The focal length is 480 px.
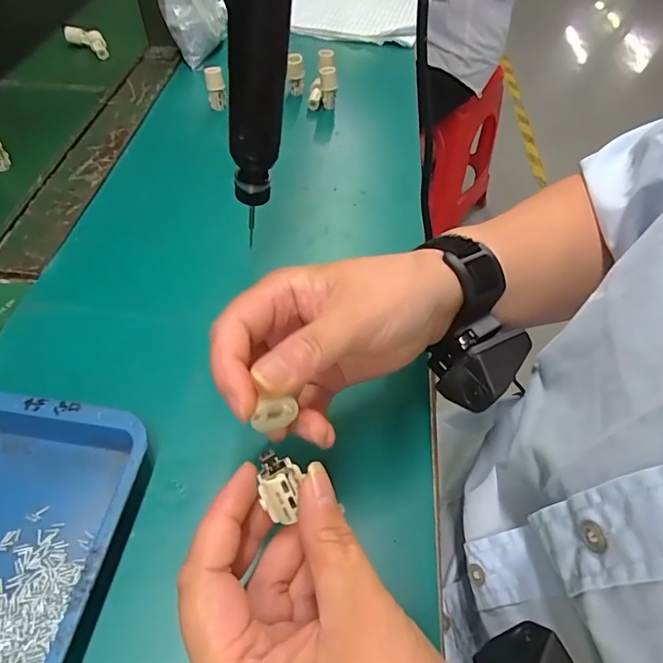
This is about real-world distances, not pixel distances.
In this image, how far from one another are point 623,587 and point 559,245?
0.205 meters

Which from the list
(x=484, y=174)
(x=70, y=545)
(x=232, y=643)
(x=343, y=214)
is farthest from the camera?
(x=484, y=174)

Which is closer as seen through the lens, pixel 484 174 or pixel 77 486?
pixel 77 486

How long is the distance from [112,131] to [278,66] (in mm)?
304

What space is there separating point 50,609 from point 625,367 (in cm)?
28.5

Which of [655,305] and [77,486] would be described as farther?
[77,486]

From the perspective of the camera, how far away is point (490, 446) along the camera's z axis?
0.317 meters

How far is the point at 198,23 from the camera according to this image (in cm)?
60.6

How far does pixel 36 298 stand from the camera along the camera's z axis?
0.359 meters

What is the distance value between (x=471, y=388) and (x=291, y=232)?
24.6 centimetres

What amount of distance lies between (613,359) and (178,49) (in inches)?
25.19

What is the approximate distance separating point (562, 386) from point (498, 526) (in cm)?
9.1

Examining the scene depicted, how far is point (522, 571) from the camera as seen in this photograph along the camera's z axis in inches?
9.50

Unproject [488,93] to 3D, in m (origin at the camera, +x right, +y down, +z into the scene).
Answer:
(0.406, -0.611, 1.284)

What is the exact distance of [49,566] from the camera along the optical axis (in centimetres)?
24.3

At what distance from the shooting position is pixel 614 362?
0.643ft

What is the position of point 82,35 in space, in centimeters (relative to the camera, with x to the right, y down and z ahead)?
(-32.3, -38.1, 64.4)

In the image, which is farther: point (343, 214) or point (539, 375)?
point (343, 214)

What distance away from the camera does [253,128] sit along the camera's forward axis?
0.986ft

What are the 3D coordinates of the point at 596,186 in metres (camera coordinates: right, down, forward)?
(0.175, -0.095, 0.325)

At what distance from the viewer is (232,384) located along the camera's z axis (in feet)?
0.621

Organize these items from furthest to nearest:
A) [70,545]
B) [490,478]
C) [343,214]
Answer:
[343,214], [490,478], [70,545]

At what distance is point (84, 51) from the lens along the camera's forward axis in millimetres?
650
